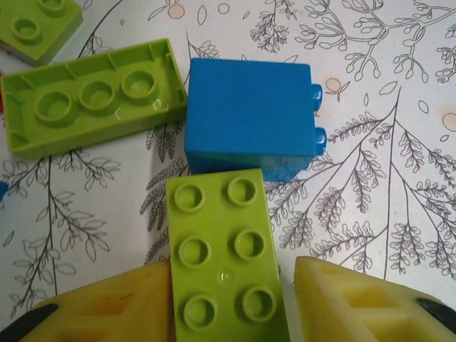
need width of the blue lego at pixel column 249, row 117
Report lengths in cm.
3.8 centimetres
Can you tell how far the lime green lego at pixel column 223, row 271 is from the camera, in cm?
8.0 centimetres
